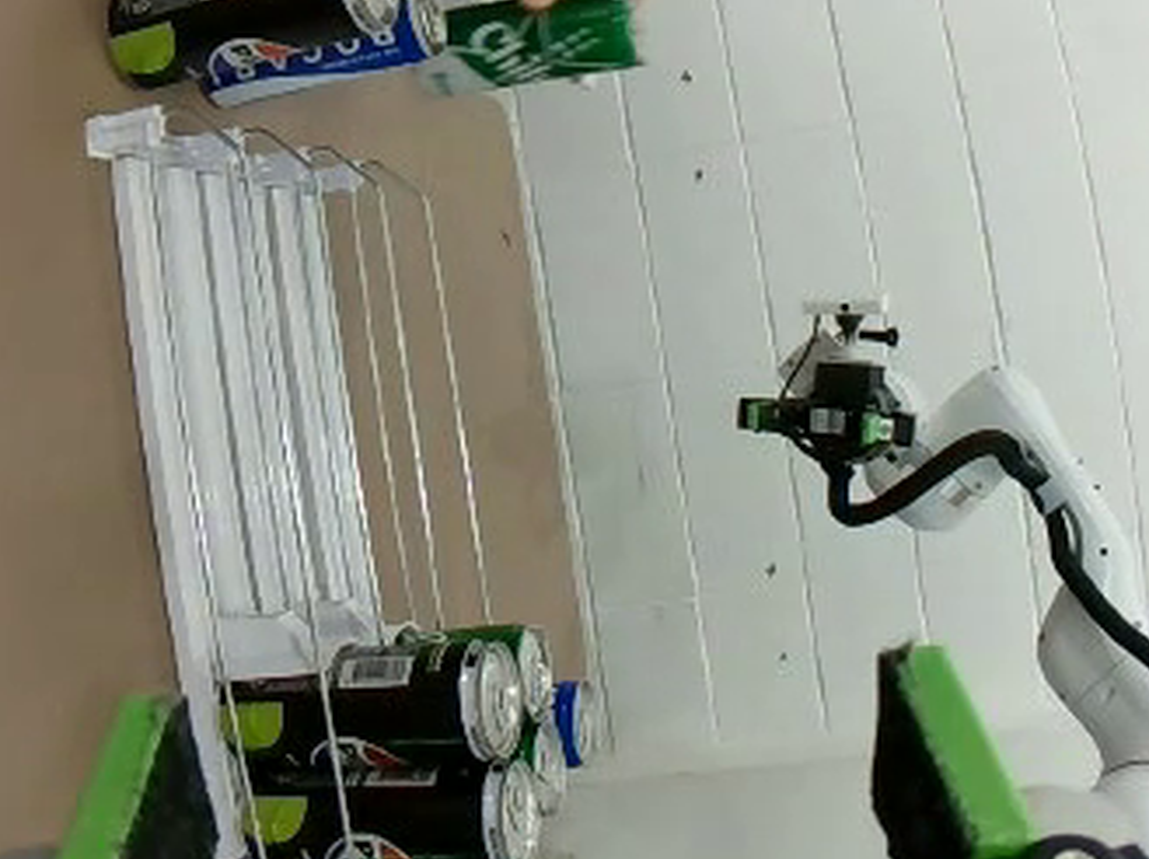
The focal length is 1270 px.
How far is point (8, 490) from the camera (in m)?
0.47
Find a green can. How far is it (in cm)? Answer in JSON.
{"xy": [504, 43], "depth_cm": 72.2}
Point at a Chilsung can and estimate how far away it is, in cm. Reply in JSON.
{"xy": [413, 707], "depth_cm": 53.4}
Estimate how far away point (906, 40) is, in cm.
208.2
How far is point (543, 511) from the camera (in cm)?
114.7
